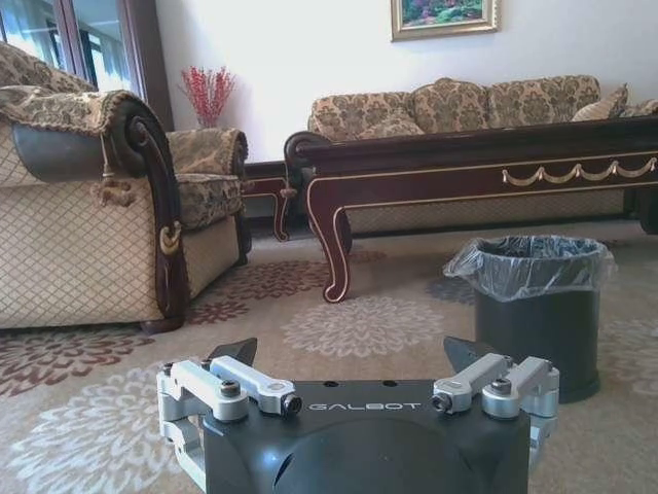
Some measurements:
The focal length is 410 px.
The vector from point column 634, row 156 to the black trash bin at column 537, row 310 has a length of 0.9 m.
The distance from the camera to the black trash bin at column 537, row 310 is 0.7 m.
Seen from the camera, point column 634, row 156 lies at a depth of 1.2 m.
